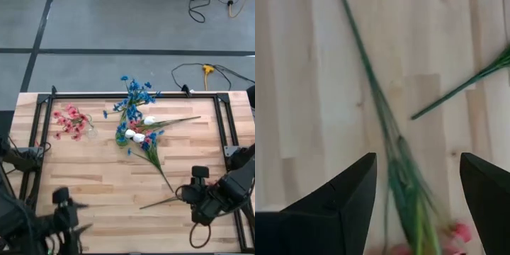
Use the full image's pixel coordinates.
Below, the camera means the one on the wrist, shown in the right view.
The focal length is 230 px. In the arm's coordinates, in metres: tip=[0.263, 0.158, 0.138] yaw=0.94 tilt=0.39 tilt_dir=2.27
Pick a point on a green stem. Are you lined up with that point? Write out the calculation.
Green stem: at (382, 112)
Going straight down, the gripper lands at: (399, 144)
Gap right in the picture ≈ -0.020 m
Gap up in the picture ≈ 0.035 m
Picture right, in the arm's axes = (cos(yaw), sin(yaw)) = (cos(0.94), sin(0.94)) = (0.590, 0.808)
Picture up, in the arm's axes = (-sin(yaw), cos(yaw)) = (-0.808, 0.590)
Move = gap right * picture right + gap up * picture up = -0.020 * (0.590, 0.808) + 0.035 * (-0.808, 0.590) = (-0.040, 0.004) m
Goal = tip + move = (0.263, 0.158) + (-0.040, 0.004) = (0.223, 0.162) m
Length of the move = sqrt((-0.040)^2 + 0.004^2) = 0.040 m
Lined up (within 0.02 m)? 0.040 >= 0.02, so no
